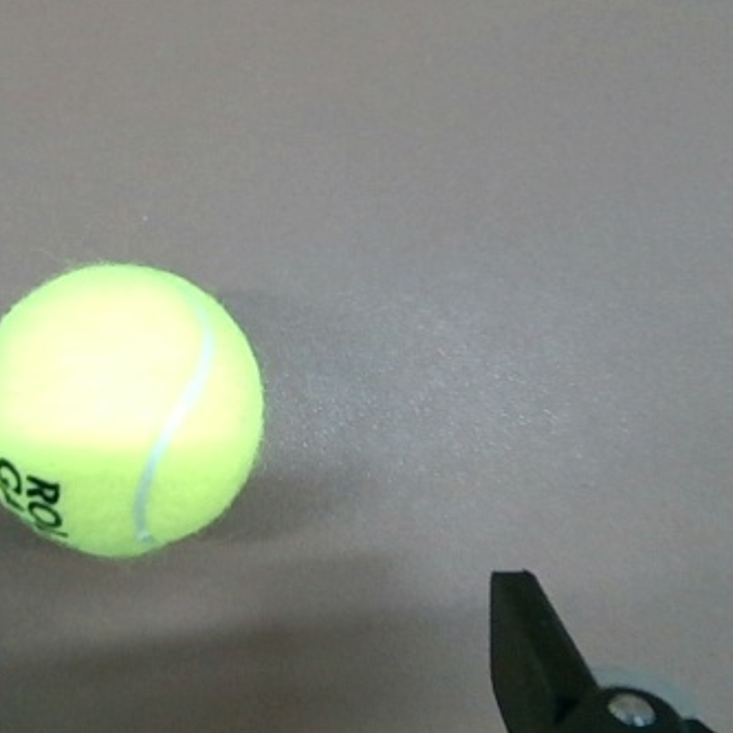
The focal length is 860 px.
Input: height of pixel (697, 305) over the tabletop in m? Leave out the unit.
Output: 0.00
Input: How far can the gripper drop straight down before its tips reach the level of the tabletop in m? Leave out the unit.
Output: 0.06
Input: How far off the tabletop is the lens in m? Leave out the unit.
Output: 0.24
